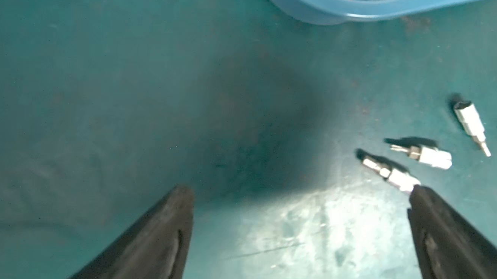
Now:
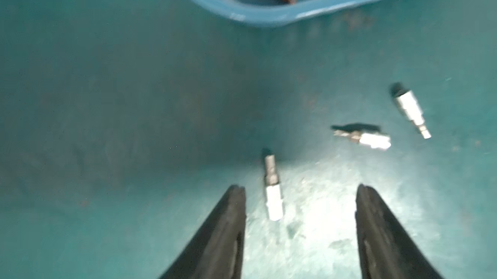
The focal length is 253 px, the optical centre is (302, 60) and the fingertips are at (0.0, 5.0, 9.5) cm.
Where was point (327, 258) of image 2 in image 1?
out of view
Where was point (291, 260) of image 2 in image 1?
out of view
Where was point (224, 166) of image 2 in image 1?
[266, 182]
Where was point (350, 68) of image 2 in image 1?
[406, 76]
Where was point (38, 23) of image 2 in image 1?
[53, 5]
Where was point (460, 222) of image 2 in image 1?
out of view
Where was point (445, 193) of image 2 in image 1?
out of view
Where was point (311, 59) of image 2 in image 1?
[365, 63]
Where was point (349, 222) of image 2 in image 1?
[402, 248]
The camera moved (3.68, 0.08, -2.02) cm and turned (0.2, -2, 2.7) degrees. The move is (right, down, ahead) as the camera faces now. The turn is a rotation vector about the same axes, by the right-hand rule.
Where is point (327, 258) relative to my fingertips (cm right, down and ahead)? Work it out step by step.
Same point in image 1: out of view, so can't triangulate
Depth ≈ 15.8 cm
Right of the camera ≈ 1.6 cm
Down from the camera ≈ 11.6 cm
Offset = (right, down, depth) − fingertips = (1.6, 11.6, 15.8) − (0.0, 5.0, 9.5) = (1.6, 6.6, 6.3) cm
Would the fingertips close on that exact spot? no
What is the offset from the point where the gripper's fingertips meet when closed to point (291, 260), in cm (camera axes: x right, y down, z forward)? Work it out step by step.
Same point in image 1: out of view, so can't triangulate
Depth ≈ 15.5 cm
Right of the camera ≈ -0.7 cm
Down from the camera ≈ 11.5 cm
Offset = (right, down, depth) − fingertips = (-0.7, 11.5, 15.5) − (0.0, 5.0, 9.5) = (-0.7, 6.5, 6.0) cm
Would the fingertips close on that exact spot? no
